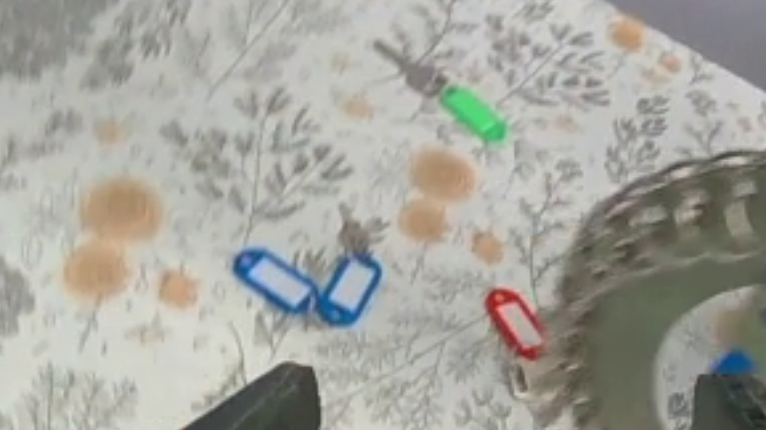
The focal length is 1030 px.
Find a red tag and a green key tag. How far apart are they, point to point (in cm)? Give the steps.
Red tag: pixel (515, 319), depth ~ 56.1 cm
Green key tag: pixel (475, 115), depth ~ 65.1 cm
Gap in the image plane ~ 12.6 cm
Depth gap = 65.1 - 56.1 = 9.0 cm
Total distance = sqrt(gap in the image plane**2 + depth gap**2) = sqrt(12.6**2 + 9.0**2) = 15.5 cm
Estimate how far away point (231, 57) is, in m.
0.611
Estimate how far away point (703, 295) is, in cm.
20.6
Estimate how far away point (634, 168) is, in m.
0.676
